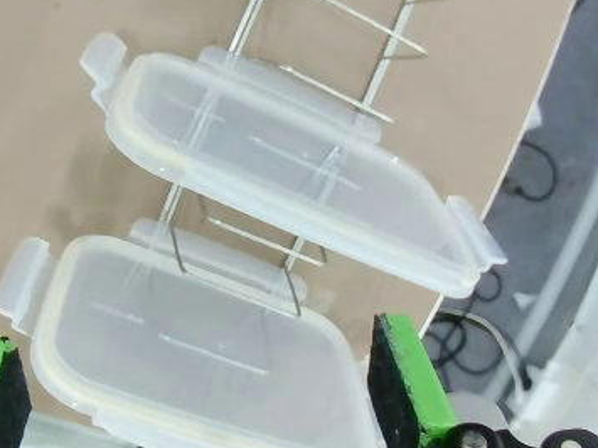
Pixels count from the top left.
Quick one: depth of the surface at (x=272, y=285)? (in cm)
Maybe 41.2 cm.

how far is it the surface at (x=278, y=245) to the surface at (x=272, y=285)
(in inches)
Roughly 1.1 in.

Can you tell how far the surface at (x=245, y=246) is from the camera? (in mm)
I'd estimate 402 mm.

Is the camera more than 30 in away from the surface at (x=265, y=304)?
No.

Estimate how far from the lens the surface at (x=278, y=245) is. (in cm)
Estimated at 40.7 cm.

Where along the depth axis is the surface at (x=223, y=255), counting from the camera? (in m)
The surface at (x=223, y=255) sits about 0.399 m away.

